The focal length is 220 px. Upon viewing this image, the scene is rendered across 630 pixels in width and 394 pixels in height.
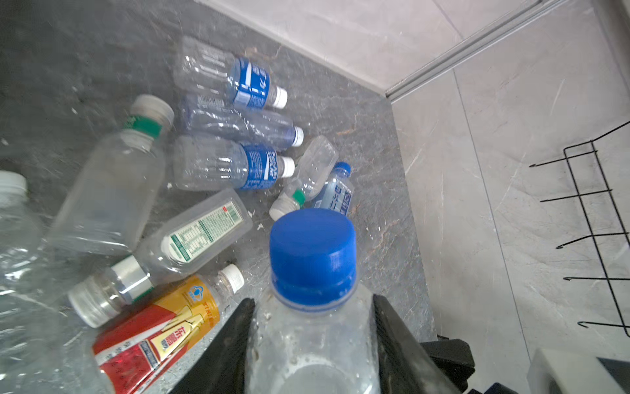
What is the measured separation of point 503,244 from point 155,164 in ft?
2.409

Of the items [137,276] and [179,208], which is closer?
[137,276]

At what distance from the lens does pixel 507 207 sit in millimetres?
546

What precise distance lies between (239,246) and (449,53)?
714 millimetres

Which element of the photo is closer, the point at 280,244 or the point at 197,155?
the point at 280,244

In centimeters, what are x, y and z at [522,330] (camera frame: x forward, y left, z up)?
(52.4, -49.2, -32.1)

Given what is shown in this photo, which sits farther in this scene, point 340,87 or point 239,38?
point 340,87

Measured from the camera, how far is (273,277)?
0.254ft

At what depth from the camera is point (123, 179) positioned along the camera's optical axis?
212 millimetres

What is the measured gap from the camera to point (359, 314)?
7.7 cm

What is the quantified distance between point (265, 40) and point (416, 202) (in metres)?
0.600

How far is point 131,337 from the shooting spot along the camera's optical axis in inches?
7.51

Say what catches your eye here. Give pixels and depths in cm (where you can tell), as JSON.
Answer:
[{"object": "clear blue-capped bottle", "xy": [312, 245]}, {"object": "orange-red labelled bottle", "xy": [160, 331], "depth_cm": 20.2}]

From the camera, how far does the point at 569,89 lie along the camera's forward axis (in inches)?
18.46

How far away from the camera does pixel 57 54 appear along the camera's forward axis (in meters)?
0.238

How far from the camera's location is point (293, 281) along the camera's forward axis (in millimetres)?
71

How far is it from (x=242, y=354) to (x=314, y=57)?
1.906ft

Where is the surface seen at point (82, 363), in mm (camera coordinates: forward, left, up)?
(206, 218, -154)
